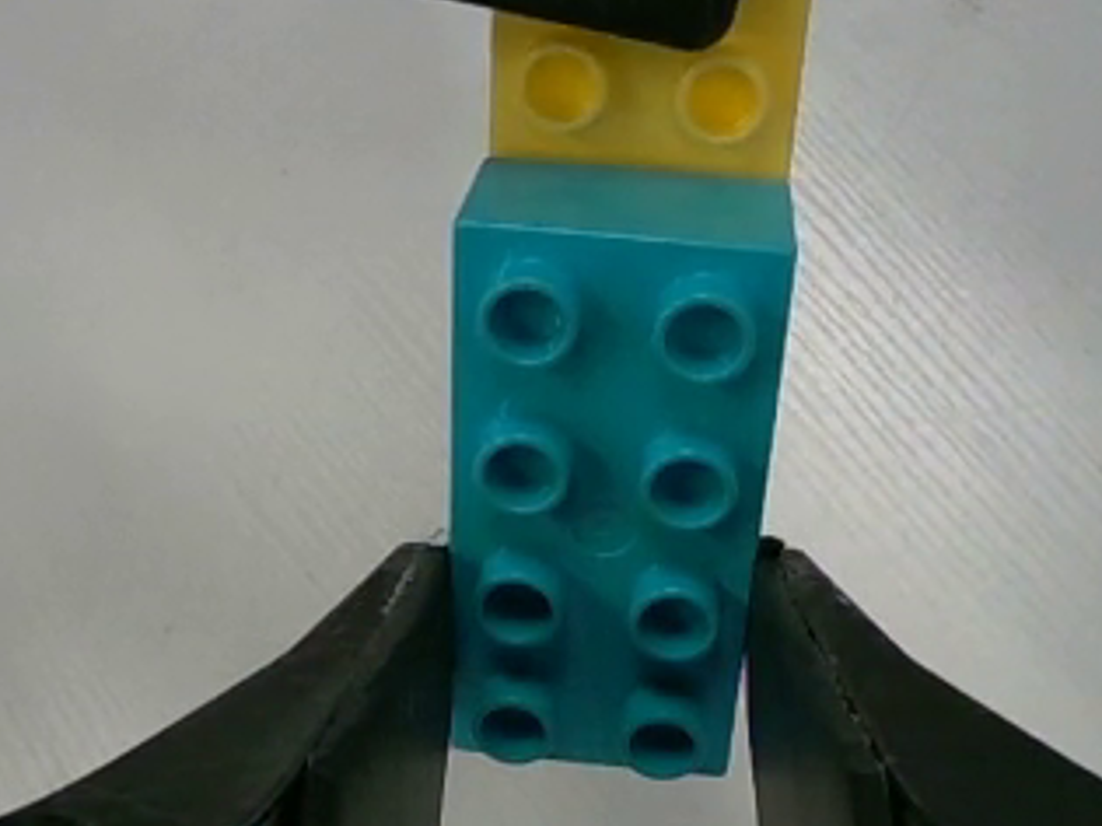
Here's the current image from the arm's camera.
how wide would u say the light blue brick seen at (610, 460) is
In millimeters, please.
approx. 31 millimeters
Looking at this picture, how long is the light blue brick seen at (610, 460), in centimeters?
approx. 6.2 centimeters
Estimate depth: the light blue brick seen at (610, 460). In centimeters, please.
approx. 13.4 centimeters
